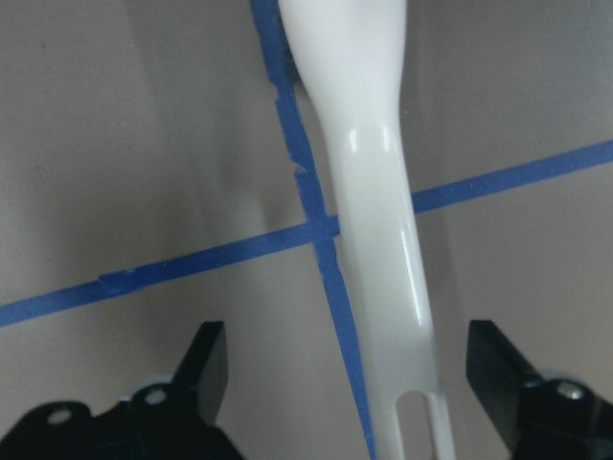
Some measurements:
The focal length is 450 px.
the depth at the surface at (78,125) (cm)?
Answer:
18.2
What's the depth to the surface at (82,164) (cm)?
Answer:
18.7
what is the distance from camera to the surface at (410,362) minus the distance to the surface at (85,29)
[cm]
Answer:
-3.1
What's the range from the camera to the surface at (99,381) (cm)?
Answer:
21.8
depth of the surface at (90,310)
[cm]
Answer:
20.7
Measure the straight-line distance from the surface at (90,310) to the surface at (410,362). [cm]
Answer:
14.9
